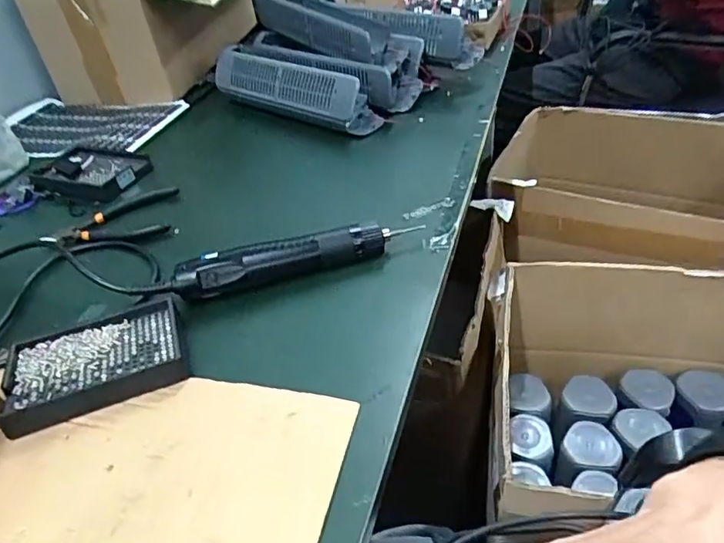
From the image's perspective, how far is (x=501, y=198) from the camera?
3.143 ft

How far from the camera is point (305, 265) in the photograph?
50.9 centimetres

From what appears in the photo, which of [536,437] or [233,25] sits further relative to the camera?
[233,25]

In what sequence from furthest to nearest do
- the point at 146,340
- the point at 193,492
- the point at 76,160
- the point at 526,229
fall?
1. the point at 526,229
2. the point at 76,160
3. the point at 146,340
4. the point at 193,492

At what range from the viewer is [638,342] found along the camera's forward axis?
0.836m

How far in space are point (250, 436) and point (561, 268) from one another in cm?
55.1

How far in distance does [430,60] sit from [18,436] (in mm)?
702

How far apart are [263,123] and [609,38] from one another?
2.877 feet

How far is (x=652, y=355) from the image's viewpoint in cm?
85.2

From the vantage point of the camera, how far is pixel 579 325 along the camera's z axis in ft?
2.722

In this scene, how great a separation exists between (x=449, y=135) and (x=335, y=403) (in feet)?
1.453

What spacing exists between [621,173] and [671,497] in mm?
1139

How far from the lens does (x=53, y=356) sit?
1.473ft

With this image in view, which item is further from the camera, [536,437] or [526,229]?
[526,229]

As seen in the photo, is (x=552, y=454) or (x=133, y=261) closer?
(x=133, y=261)

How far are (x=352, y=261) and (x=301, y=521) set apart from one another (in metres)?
0.245

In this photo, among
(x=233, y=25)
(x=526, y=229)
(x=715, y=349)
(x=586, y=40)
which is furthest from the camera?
(x=586, y=40)

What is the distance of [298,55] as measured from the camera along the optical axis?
33.16 inches

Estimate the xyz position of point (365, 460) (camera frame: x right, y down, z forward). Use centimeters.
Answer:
(0.2, 12.5, 36.5)

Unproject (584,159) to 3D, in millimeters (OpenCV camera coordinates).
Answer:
(499, -252, 1234)

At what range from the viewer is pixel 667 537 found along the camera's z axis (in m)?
0.215

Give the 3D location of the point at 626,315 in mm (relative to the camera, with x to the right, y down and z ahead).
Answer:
(386, 65, 801)

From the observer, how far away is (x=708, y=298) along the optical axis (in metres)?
0.755
